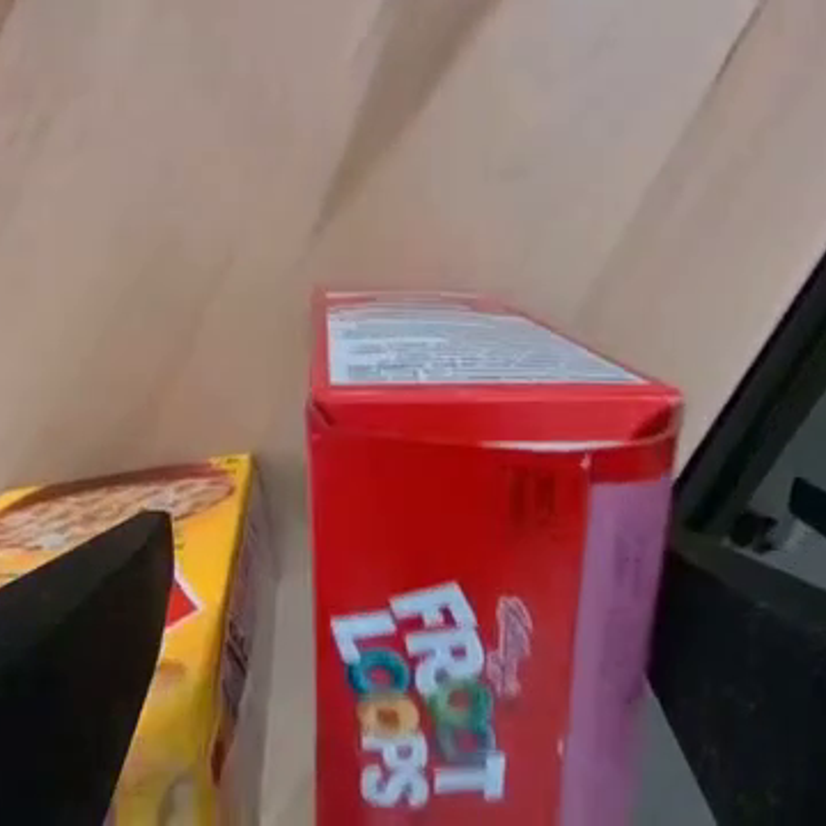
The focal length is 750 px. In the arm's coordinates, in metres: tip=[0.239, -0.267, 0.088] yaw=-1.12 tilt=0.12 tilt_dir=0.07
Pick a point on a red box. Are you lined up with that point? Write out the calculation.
Red box: pixel (496, 439)
Spot straight below the gripper: (404, 548)
Gap right in the image ≈ 0.006 m
Gap up in the image ≈ 0.022 m
Image right, in the arm's axes = (cos(yaw), sin(yaw)) = (cos(-1.12), sin(-1.12)) = (0.436, -0.900)
Image up, in the arm's axes = (-sin(yaw), cos(yaw)) = (0.900, 0.436)
Move = gap right × image right + gap up × image up = 0.006 × (0.436, -0.900) + 0.022 × (0.900, 0.436) = (0.022, 0.004) m
New position = tip + move = (0.239, -0.267) + (0.022, 0.004) = (0.261, -0.263) m
Length of the move = √(0.022² + 0.004²) = 0.022 m
Lined up (within 0.02 m)? 0.022 ≥ 0.02, so no
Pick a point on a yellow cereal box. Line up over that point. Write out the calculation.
Yellow cereal box: pixel (42, 519)
Spot straight below the gripper: (404, 548)
Gap right in the image ≈ -0.082 m
Gap up in the image ≈ -0.024 m (measured parallel to the ground, though from here the point appears above the landing spot)
Image right, in the arm's axes = (cos(yaw), sin(yaw)) = (cos(-1.12), sin(-1.12)) = (0.436, -0.900)
Image up, in the arm's axes = (-sin(yaw), cos(yaw)) = (0.900, 0.436)
Move = gap right × image right + gap up × image up = -0.082 × (0.436, -0.900) + (-0.024) × (0.900, 0.436) = (-0.057, 0.063) m
New position = tip + move = (0.239, -0.267) + (-0.057, 0.063) = (0.182, -0.204) m
Length of the move = √((-0.057)² + 0.063²) = 0.085 m
Already lined up (within 0.02 m)? 0.085 ≥ 0.02, so no
